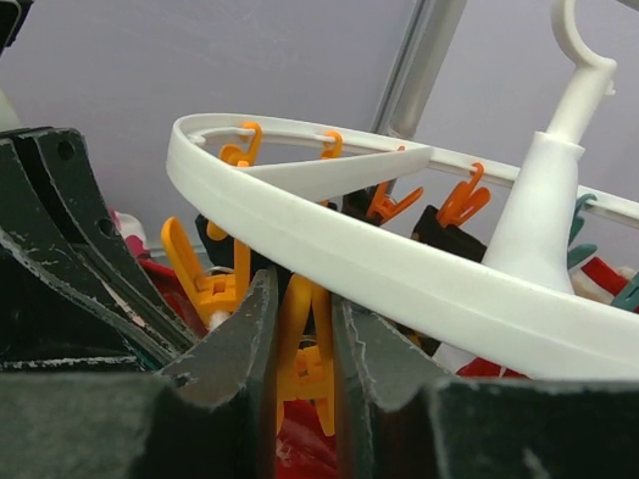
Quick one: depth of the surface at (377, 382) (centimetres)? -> Looks like 7.4 cm.
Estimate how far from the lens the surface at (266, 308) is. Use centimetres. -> Approximately 11.2 cm.
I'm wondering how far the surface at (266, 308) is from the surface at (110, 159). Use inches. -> It comes to 26.9 in.
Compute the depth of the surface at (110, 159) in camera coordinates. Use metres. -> Depth: 0.723 m.
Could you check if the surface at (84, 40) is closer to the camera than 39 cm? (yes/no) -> No
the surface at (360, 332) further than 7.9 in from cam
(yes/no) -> No
